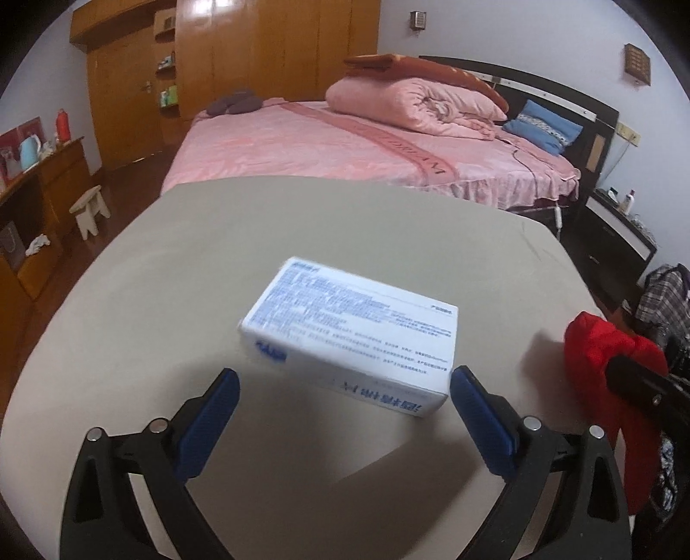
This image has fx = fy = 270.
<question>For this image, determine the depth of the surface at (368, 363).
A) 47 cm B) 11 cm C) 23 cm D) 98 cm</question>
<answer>B</answer>
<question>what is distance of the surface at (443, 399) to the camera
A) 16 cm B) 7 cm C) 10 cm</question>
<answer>C</answer>
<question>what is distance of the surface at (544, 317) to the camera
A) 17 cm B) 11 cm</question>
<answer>A</answer>
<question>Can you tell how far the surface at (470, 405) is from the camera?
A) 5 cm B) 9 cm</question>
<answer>B</answer>
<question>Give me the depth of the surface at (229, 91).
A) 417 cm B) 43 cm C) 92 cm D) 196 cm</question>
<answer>D</answer>
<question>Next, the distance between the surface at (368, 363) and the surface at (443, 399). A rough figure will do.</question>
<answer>4 cm</answer>
